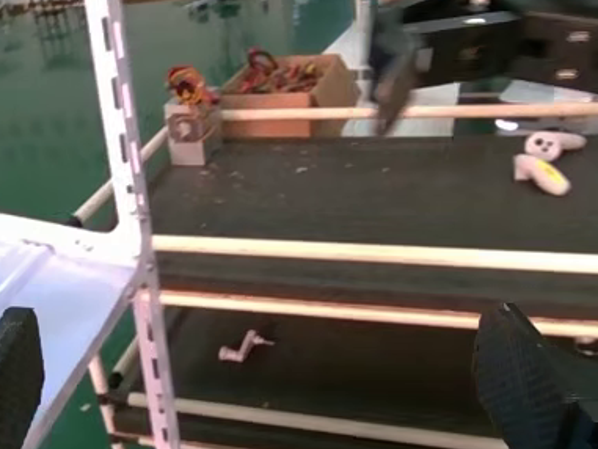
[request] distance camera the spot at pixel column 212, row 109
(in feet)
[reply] The depth is 6.0 ft.
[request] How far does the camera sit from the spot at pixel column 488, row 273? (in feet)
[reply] Its depth is about 3.9 ft.
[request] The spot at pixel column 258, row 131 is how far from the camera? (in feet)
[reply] It's roughly 6.4 ft from the lens.
